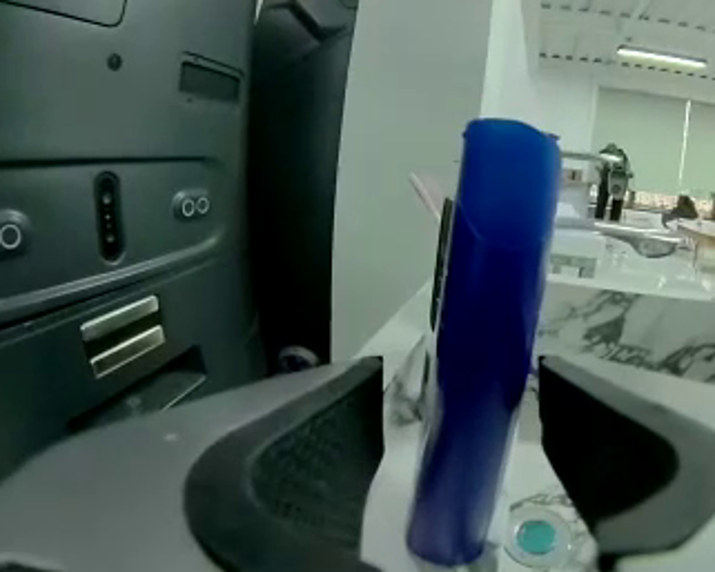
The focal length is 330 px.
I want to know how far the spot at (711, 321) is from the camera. 0.27 m
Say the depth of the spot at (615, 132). 3.90 m
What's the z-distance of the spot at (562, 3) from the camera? 2.38 m
